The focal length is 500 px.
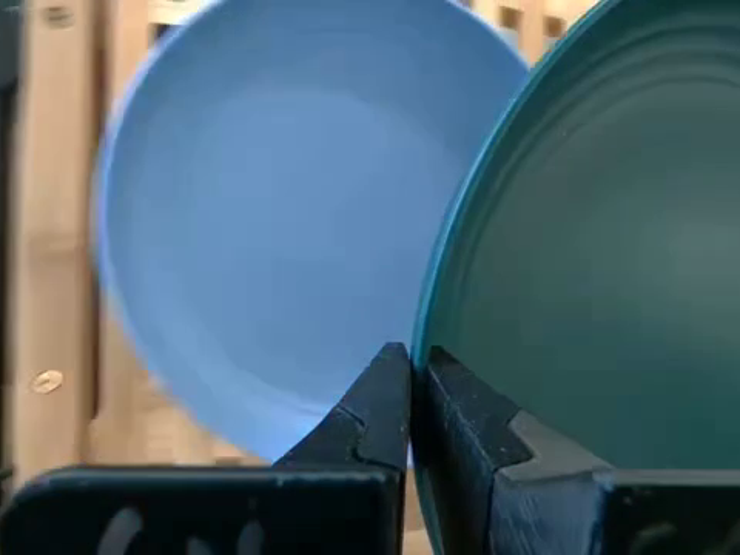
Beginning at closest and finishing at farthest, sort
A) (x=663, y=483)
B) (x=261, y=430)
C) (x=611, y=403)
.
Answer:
(x=663, y=483) → (x=611, y=403) → (x=261, y=430)

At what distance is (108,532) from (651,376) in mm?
140

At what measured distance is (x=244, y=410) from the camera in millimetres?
191

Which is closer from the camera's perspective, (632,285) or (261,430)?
(632,285)

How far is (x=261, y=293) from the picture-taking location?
206 mm

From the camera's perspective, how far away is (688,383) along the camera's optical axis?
0.457ft

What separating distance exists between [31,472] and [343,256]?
0.486 feet

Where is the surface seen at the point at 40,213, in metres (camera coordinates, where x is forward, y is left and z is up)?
(0.193, 0.128, 0.025)

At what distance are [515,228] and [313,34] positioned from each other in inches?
5.35

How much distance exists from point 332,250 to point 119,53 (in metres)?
0.12

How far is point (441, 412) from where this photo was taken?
0.267ft

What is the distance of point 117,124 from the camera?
173 mm

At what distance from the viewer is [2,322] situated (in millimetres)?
324

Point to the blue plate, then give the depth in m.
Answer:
[262, 262], 0.206 m

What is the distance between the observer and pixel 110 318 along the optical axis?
0.20 metres

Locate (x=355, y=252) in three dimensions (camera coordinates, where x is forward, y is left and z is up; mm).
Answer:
(218, 6, 11)

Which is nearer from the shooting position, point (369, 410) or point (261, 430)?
point (369, 410)

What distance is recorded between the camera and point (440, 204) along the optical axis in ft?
0.74
